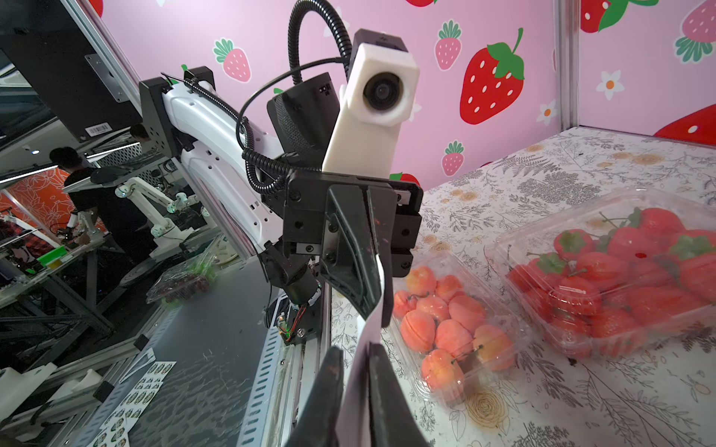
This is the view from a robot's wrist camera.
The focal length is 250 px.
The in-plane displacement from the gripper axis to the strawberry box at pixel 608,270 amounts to 10.6 inches to the right and 3.1 inches down.
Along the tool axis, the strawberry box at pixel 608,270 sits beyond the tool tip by 6.1 inches.
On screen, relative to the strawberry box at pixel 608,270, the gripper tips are lower.
